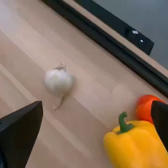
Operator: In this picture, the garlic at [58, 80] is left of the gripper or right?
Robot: left
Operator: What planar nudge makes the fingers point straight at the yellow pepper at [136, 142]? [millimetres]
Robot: right: 54 / down: 72
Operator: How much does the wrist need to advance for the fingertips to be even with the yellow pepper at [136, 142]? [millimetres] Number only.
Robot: 49
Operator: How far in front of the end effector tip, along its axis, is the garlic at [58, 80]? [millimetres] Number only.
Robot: 120
